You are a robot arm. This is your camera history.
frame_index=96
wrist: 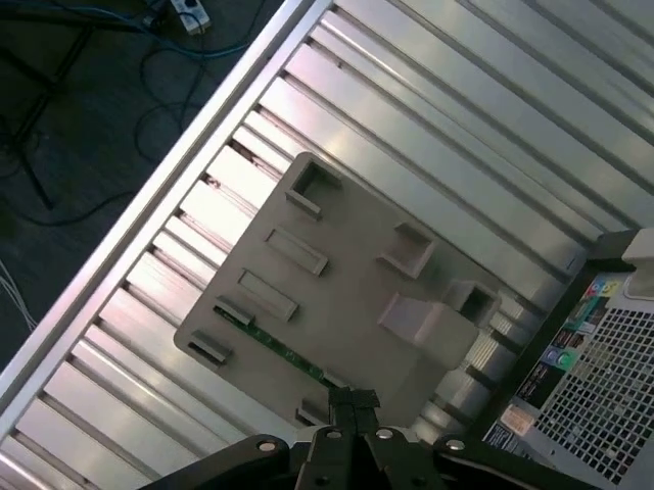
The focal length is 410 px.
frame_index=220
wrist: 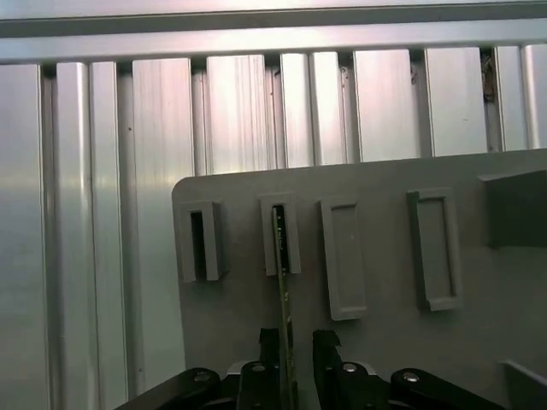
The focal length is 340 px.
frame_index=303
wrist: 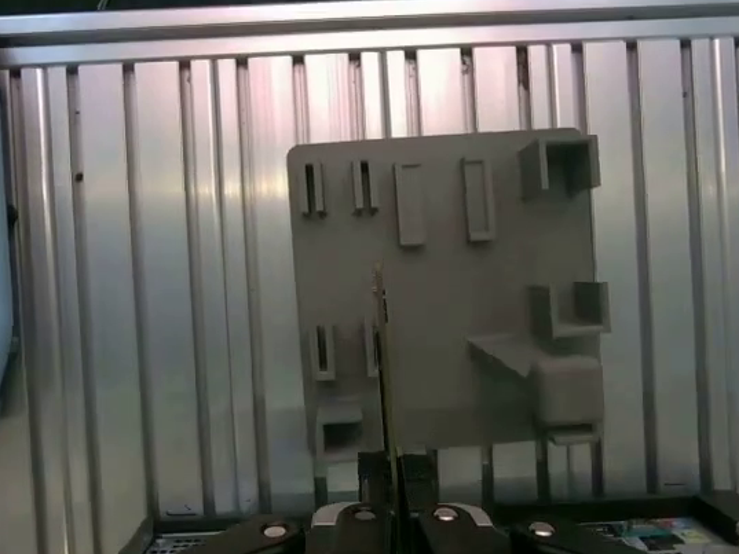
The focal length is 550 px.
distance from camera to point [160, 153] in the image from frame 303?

About 14.8 in.

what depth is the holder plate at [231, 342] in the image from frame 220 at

About 6.6 in.

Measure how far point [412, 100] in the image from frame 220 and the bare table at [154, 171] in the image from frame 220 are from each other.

About 5.7 in.

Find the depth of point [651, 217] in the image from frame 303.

About 15.4 in.

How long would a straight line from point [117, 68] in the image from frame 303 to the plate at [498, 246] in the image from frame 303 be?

About 11.6 in.

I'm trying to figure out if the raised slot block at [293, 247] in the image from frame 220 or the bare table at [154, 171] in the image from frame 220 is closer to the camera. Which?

The raised slot block.

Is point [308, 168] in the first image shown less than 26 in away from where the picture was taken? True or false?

True.

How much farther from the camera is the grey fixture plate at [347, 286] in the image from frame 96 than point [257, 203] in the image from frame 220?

7.3 in.

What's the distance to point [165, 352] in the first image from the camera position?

About 14.0 in.

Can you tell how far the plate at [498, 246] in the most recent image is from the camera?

About 14.9 in.

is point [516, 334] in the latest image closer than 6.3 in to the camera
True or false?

False.

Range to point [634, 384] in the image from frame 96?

About 9.9 in.

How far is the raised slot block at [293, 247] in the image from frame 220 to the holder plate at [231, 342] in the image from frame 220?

About 2.4 in.

